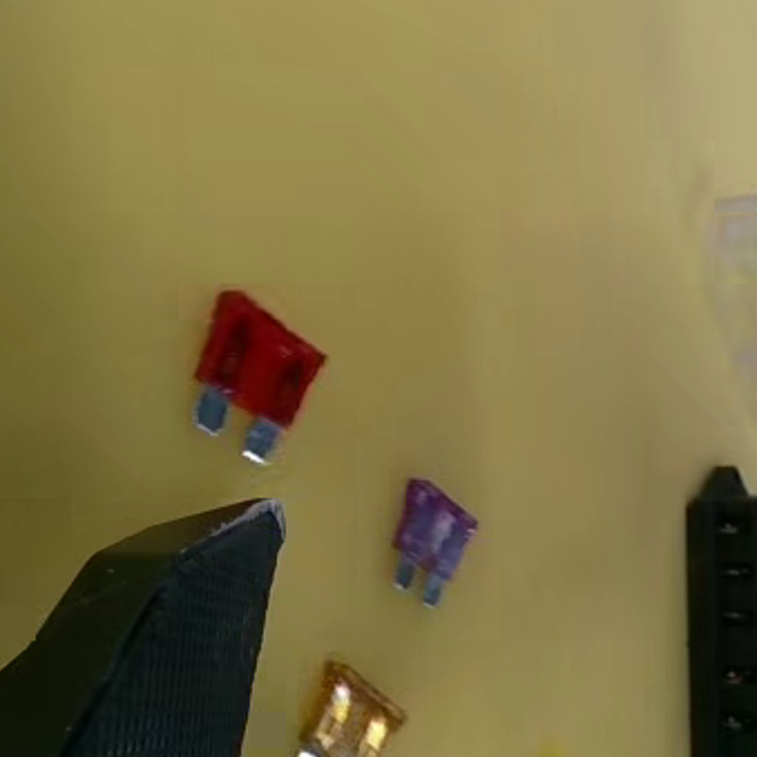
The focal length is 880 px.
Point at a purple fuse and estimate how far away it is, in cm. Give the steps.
Position in the image: (434, 530)
Endpoints: (403, 588), (446, 495)
Size in the image = √((446 - 403)² + (588 - 495)²) = 102 px
Physical size ≈ 1.8 cm
Distance from the camera = focal length × physical size / size in the image = 880 × 1.8 / 102 = 15.5 cm
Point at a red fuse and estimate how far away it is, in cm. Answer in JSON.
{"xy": [260, 367], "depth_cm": 11.9}
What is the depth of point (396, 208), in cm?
15.0
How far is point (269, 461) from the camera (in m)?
0.122
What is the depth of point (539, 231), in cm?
19.4
